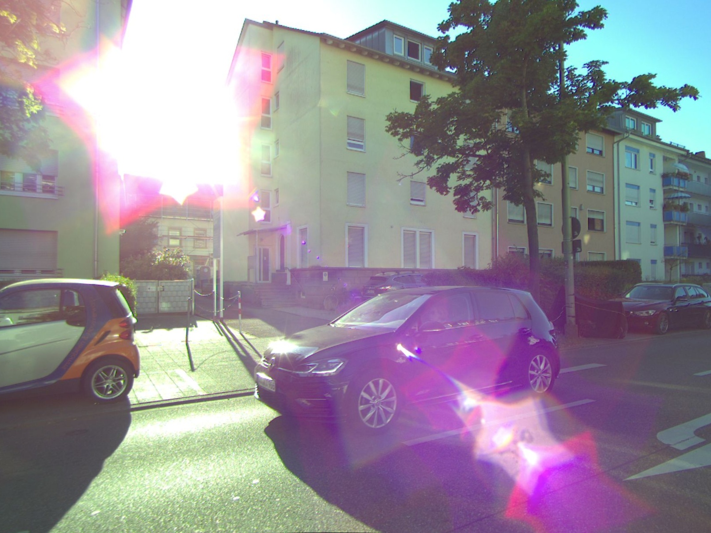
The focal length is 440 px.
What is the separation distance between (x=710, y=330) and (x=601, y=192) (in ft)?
77.8

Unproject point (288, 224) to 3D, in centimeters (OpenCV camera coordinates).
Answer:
(-362, -220, 2329)

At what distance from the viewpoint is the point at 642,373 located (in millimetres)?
7295

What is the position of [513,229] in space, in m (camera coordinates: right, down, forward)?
(9.94, -2.23, 28.34)

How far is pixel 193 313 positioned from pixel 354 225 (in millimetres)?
8868

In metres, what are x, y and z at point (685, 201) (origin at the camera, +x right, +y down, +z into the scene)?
(32.31, -6.15, 44.89)

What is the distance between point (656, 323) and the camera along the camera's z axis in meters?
13.2

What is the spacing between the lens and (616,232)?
115 feet

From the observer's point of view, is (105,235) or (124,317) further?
(105,235)

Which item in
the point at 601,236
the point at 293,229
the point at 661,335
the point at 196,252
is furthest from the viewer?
the point at 196,252

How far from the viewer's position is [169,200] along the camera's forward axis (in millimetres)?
48929

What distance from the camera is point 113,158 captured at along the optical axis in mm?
15634

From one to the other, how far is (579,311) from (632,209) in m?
29.7

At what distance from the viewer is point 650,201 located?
38.4m

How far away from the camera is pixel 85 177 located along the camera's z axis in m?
15.1

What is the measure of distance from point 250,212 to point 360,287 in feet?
31.3

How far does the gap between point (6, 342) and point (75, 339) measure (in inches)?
27.6

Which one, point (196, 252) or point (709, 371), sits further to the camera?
point (196, 252)

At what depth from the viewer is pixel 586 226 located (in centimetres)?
3299

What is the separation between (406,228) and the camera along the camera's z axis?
23.7 metres

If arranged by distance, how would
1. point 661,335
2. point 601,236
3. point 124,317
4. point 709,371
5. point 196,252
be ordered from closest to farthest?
1. point 124,317
2. point 709,371
3. point 661,335
4. point 601,236
5. point 196,252

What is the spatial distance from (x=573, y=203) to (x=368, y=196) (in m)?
17.8

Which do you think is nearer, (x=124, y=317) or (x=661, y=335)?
(x=124, y=317)
